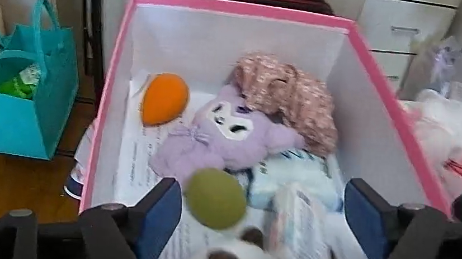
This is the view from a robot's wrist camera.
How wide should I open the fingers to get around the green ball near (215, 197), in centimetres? A gripper closing on the green ball near (215, 197) needs an opening of about 4.7 centimetres.
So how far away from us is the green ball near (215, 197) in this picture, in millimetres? In camera coordinates, the green ball near (215, 197) has a depth of 283 millimetres.
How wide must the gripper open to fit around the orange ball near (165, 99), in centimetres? The real-world width of the orange ball near (165, 99) is close to 4.2 centimetres.
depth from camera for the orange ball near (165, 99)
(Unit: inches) The camera sees the orange ball near (165, 99) at a depth of 14.4 inches.
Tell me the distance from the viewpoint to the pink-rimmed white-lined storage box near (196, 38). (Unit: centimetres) Relative to the camera, the pink-rimmed white-lined storage box near (196, 38) sits at a depth of 38.1 centimetres.
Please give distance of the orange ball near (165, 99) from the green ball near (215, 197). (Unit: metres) The orange ball near (165, 99) and the green ball near (215, 197) sit about 0.118 metres from each other.
